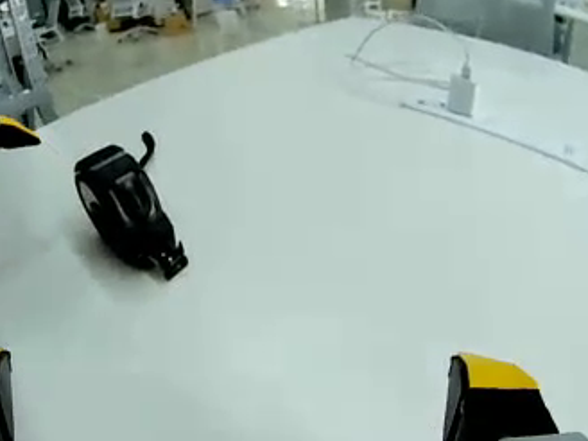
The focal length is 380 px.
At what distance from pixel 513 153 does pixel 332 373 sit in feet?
1.163

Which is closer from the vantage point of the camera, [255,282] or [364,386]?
[364,386]

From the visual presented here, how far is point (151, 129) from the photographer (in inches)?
18.96

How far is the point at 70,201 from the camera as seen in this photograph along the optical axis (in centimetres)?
35.9

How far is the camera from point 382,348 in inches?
9.33

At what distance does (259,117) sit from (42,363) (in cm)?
39.3

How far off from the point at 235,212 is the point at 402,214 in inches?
6.00

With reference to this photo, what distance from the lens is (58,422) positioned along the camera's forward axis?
0.603 ft

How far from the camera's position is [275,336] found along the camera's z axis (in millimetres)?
247

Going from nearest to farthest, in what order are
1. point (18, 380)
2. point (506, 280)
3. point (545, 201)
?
point (18, 380), point (506, 280), point (545, 201)

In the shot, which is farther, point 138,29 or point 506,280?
point 138,29

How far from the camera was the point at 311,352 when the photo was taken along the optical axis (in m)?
0.238

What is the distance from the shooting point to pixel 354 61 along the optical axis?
0.668 m

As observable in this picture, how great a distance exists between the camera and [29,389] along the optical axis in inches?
7.76

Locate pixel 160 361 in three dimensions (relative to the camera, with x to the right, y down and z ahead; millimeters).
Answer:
(-84, 96, 229)

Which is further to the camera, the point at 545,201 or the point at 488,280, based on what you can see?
the point at 545,201

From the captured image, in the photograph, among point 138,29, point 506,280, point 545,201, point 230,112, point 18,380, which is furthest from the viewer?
point 138,29

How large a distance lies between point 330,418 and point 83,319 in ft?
0.620

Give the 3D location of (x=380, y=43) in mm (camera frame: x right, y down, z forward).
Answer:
(205, -381, 765)

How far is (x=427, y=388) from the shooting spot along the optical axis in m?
0.213

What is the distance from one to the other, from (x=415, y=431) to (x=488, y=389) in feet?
0.424

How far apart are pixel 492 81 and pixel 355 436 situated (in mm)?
635

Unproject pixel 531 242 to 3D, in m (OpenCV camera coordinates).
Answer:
(0.219, 0.028, 0.300)
